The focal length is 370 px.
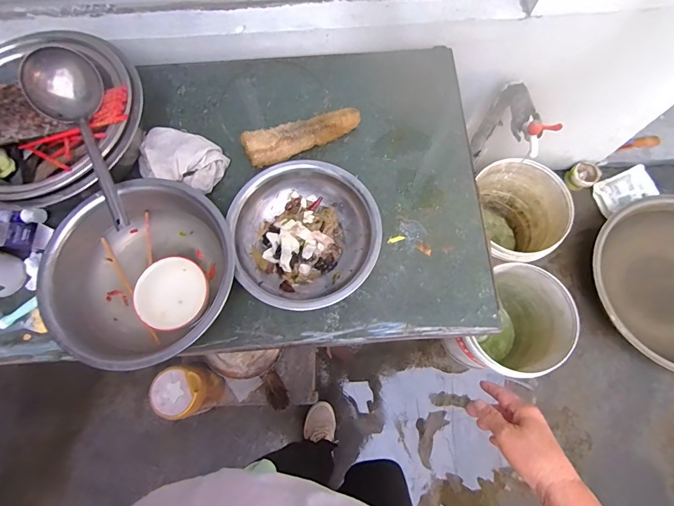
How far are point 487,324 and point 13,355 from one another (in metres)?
0.874

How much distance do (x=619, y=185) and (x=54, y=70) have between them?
1.860m

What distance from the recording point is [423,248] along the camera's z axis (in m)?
0.717

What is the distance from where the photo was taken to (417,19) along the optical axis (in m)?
0.800

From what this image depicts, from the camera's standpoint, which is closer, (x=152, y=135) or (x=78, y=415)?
(x=152, y=135)

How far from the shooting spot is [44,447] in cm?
127.8

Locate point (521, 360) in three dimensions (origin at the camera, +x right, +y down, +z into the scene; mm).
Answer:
(591, 346, 1190)

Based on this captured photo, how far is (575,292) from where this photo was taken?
1.440 meters

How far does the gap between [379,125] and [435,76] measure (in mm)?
179

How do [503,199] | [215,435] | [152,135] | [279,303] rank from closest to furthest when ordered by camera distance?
[279,303], [152,135], [215,435], [503,199]

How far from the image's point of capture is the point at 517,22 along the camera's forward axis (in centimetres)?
80.7

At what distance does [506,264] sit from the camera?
1.066 m

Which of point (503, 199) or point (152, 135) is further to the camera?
point (503, 199)

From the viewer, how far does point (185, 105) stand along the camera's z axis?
0.816 meters

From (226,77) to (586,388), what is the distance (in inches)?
59.96

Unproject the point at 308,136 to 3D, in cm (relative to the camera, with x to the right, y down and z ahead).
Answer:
(-5.8, -23.4, 74.5)

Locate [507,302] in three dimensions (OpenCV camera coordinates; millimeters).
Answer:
(616, 177, 1337)

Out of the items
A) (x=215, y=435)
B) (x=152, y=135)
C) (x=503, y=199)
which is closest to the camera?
(x=152, y=135)

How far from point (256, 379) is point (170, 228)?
58.3 centimetres

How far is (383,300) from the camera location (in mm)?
693

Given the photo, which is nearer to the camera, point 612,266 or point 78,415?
point 78,415

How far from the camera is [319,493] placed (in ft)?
1.056

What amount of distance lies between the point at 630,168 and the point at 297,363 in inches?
61.13
